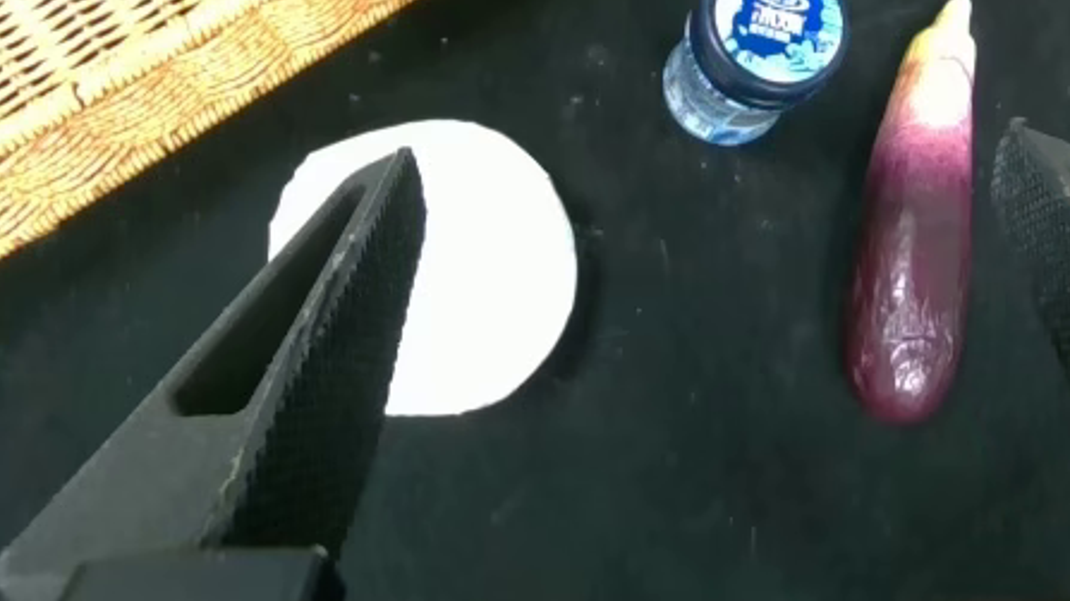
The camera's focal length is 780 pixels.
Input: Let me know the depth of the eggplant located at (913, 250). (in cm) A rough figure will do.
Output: 27 centimetres
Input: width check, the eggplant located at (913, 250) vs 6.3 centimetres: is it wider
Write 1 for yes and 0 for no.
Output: 0
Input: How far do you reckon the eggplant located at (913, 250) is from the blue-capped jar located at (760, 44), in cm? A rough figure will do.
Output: 10 centimetres
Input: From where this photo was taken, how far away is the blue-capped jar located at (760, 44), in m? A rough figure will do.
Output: 0.23 metres
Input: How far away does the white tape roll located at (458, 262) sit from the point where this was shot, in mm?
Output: 268 millimetres
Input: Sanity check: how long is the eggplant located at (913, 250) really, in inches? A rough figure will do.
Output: 6 inches
